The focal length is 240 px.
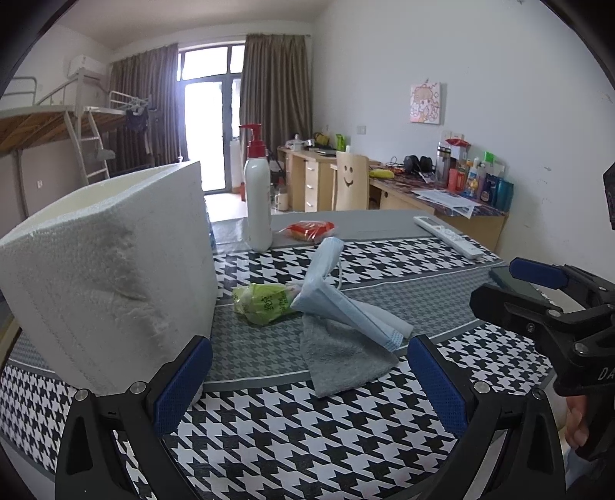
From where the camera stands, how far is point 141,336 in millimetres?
104

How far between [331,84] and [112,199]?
132.25 inches

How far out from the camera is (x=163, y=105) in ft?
8.113

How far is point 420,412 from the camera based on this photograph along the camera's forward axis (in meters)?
0.155

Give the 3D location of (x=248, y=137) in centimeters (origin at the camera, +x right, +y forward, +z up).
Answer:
(-94.5, 319.9, 201.6)

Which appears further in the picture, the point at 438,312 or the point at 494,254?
the point at 494,254

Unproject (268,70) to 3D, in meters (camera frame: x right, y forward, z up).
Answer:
(-0.639, 2.712, 3.076)

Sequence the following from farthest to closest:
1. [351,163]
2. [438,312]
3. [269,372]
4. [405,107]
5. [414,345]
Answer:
[405,107] > [351,163] > [438,312] > [269,372] > [414,345]

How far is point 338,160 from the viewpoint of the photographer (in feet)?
4.241

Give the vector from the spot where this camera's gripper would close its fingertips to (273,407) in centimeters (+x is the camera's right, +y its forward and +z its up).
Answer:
(-2.8, 3.3, -7.6)

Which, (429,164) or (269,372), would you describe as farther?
(429,164)

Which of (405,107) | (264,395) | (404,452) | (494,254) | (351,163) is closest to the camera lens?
(404,452)

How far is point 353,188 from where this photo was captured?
1.174m

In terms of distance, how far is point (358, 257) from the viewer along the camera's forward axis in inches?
14.70

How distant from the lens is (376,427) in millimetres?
147

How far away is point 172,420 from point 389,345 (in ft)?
0.540

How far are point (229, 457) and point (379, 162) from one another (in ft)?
6.997

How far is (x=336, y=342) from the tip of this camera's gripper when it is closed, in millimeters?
71

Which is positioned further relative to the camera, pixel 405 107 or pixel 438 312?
pixel 405 107

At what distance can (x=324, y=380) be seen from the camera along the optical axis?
0.580 feet

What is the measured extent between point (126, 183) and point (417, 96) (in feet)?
5.814

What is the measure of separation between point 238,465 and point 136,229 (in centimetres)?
16.3

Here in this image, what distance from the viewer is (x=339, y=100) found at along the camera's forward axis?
7.568ft

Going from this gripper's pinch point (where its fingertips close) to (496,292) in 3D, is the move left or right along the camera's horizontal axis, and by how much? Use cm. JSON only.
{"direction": "right", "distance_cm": 9.3}

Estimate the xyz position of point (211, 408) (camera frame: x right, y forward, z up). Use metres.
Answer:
(-0.079, 0.155, -0.114)

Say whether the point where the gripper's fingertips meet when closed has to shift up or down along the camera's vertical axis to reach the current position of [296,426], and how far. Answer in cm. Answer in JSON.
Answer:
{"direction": "down", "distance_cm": 8.5}

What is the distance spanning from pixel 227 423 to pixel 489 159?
1.387 meters
